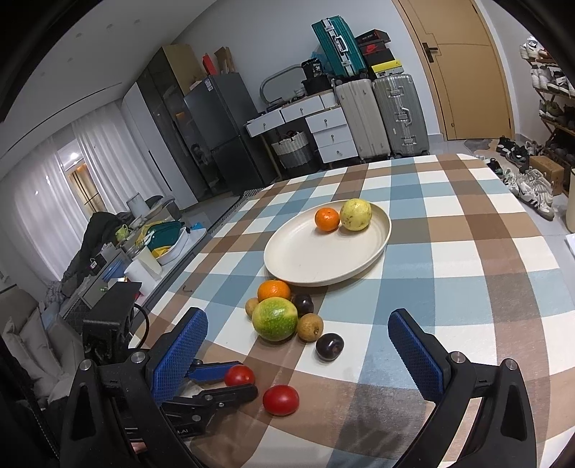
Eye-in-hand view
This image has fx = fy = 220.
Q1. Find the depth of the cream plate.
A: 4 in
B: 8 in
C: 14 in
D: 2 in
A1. C

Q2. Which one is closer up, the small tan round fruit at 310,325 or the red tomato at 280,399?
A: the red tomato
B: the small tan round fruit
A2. A

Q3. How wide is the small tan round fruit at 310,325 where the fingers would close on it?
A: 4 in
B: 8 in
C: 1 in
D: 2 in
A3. C

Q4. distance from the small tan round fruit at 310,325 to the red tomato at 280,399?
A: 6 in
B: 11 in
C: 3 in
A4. C

